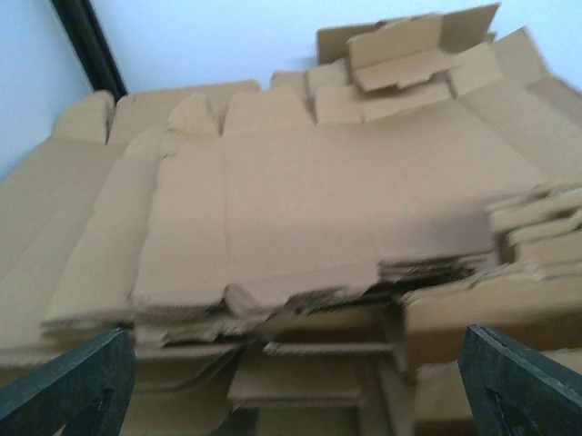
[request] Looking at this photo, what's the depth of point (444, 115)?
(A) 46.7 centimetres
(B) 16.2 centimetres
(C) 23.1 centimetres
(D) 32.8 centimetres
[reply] D
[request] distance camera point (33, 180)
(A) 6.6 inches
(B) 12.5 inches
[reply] B
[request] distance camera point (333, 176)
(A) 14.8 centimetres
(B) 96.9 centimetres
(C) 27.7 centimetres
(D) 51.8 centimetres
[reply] C
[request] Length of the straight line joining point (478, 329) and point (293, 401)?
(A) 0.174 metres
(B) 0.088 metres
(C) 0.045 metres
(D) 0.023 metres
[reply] B
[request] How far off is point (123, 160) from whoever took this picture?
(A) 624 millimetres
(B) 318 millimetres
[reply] B
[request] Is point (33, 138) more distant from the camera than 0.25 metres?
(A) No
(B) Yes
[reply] B
